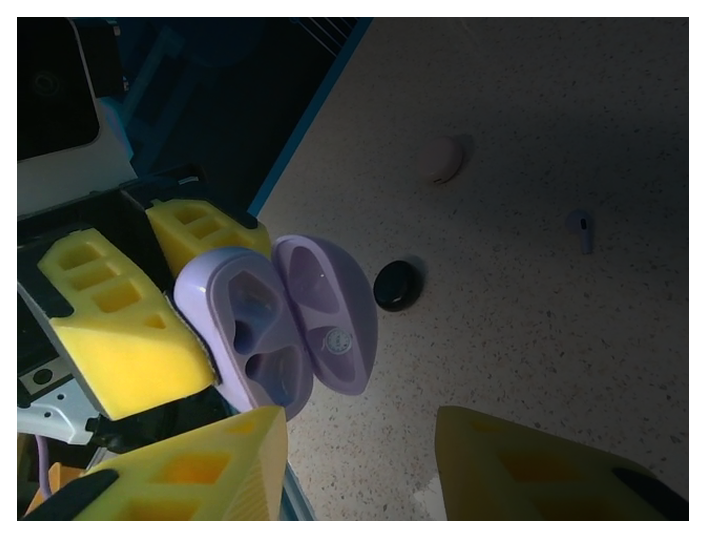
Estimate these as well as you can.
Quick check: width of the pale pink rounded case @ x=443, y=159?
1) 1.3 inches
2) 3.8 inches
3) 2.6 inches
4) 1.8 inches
4) 1.8 inches
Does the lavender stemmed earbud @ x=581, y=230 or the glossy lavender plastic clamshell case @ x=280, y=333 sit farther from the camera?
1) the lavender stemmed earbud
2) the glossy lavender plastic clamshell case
1) the lavender stemmed earbud
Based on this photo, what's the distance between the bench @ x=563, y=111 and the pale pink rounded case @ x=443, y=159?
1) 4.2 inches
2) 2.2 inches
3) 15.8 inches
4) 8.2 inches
1) 4.2 inches
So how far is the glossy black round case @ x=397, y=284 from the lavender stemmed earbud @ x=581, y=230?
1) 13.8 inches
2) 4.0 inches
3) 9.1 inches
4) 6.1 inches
4) 6.1 inches
